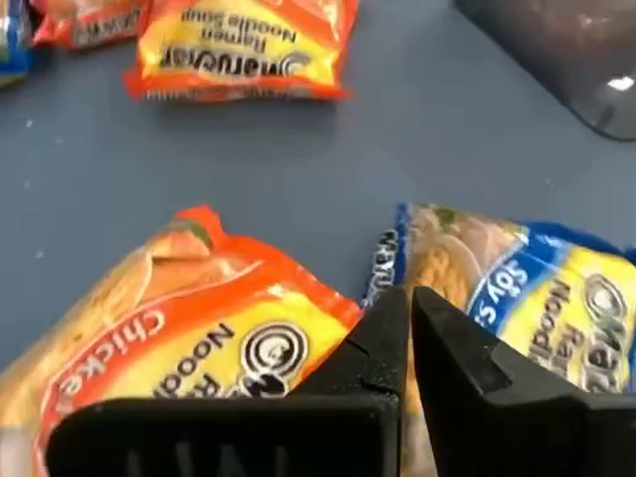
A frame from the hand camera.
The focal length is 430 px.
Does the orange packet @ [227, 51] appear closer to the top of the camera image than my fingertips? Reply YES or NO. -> YES
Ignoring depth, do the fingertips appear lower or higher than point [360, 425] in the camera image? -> Higher
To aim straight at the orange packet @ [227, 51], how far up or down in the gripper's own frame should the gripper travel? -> Up by 2.7 in
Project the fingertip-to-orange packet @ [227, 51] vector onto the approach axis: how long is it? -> Around 6.3 in
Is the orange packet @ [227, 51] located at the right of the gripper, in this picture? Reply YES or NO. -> NO
